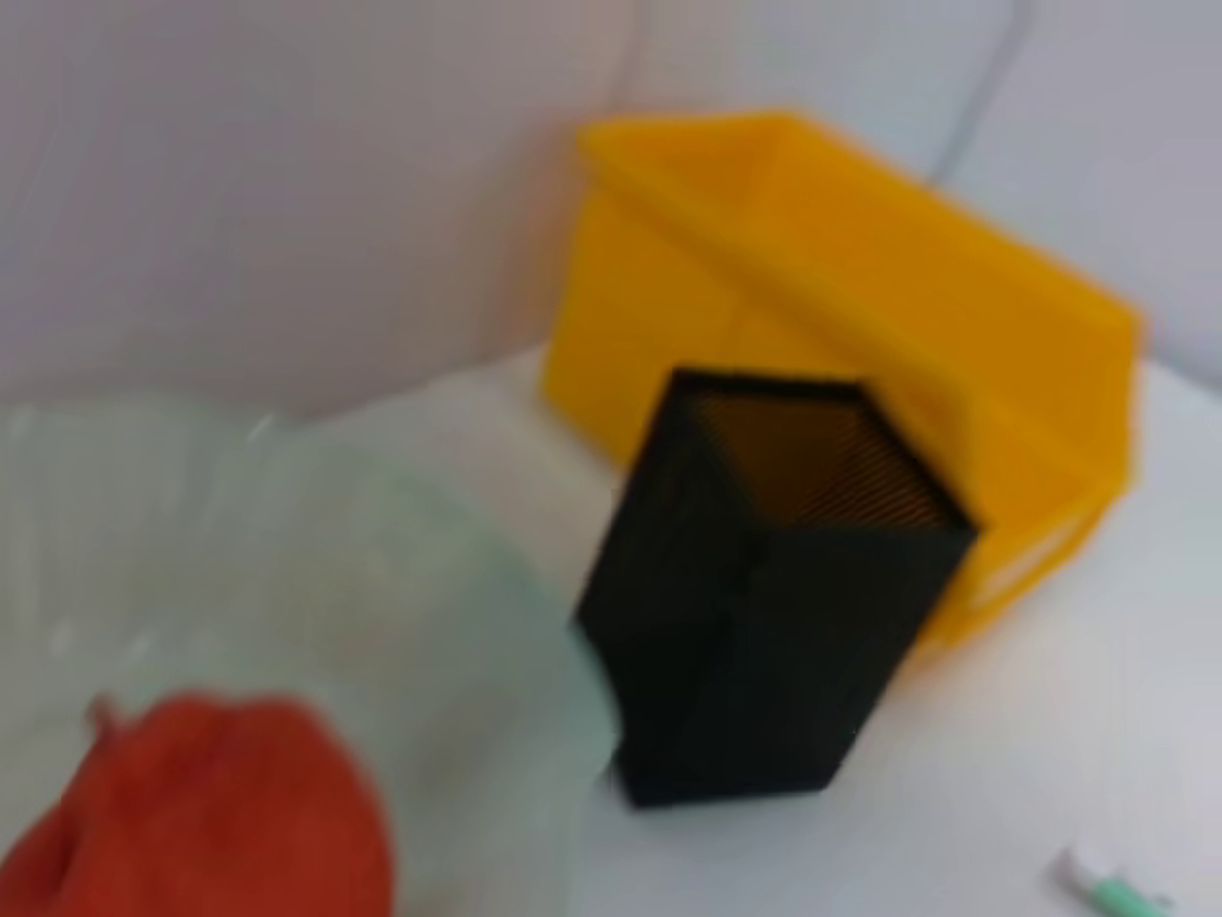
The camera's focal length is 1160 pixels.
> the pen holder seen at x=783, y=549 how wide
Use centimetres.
That'd be about 9.5 cm.
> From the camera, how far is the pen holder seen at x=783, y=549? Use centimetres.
29.6 cm or so.
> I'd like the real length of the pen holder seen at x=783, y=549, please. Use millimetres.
It's 141 mm long.
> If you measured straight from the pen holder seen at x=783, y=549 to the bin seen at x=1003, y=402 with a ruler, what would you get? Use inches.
approx 9.6 in
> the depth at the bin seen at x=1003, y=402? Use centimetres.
The bin seen at x=1003, y=402 sits about 50.0 cm away.
